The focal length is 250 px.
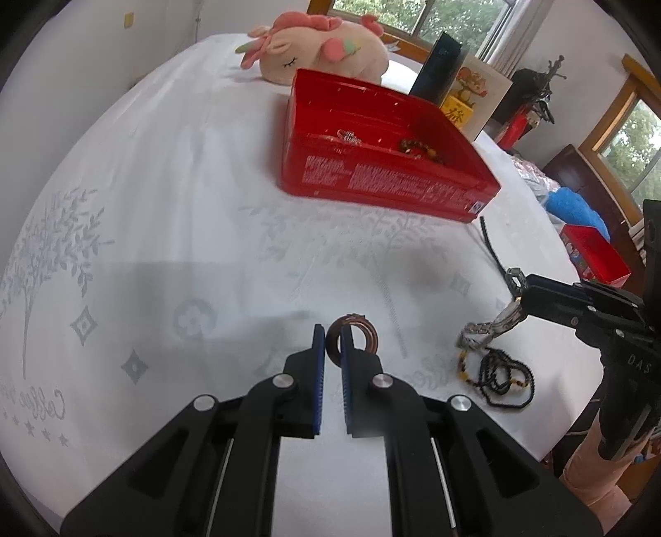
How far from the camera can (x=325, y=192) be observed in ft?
0.77

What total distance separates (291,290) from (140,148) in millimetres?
272

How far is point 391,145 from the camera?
13.54 inches

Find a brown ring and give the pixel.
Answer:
(356, 336)

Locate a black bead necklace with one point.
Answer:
[502,378]

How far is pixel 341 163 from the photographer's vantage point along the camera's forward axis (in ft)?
0.68

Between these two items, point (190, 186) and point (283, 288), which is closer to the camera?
point (283, 288)

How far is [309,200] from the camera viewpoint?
23.8 cm

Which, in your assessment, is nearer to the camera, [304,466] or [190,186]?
[304,466]

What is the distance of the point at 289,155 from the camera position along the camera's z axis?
202 mm

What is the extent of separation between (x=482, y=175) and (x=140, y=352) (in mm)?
403

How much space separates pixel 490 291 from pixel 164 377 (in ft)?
1.03

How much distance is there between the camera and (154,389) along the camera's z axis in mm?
125

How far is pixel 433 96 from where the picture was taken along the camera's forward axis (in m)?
0.39

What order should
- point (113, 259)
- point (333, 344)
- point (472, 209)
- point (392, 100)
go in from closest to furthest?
point (333, 344) < point (113, 259) < point (472, 209) < point (392, 100)

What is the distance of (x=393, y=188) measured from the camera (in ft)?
0.78

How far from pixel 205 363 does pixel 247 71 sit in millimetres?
558

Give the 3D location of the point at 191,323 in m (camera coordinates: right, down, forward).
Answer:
(-0.097, 0.036, 0.155)

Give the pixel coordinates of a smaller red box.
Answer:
(595, 256)

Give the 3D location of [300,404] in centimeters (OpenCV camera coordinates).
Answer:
(-1.0, 4.3, 7.5)
